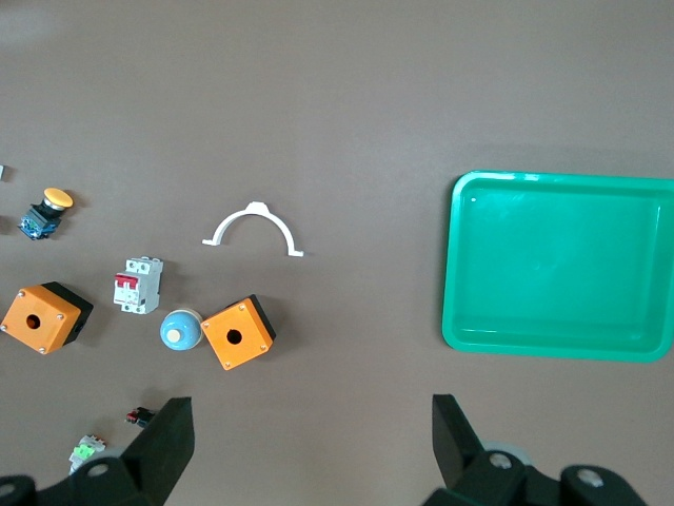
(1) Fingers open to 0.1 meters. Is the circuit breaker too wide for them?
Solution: No.
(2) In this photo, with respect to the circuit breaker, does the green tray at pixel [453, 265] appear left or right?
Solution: Right.
